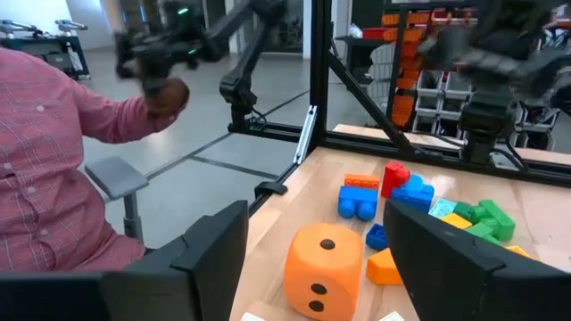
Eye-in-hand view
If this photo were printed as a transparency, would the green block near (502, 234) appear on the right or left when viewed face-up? Right.
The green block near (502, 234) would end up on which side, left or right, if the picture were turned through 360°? Right.
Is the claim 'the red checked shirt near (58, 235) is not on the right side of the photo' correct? Yes.
